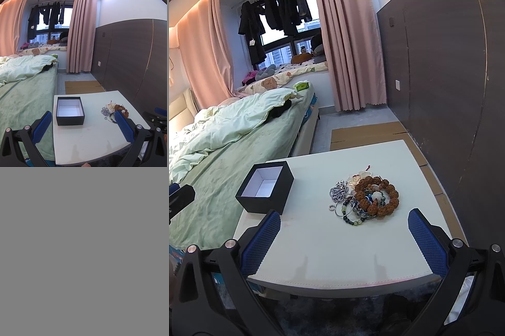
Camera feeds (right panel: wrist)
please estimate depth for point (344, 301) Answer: about 18.1 inches
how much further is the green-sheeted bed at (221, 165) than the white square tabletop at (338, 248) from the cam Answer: about 12.4 inches
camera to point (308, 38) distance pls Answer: about 77.2 inches
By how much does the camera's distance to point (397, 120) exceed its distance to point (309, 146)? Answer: about 12.8 inches
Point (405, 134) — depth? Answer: about 50.1 inches
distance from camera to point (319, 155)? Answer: about 18.5 inches
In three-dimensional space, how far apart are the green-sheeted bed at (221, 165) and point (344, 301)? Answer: about 29.7 inches
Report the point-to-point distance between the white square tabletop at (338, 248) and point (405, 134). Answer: about 49.7 inches
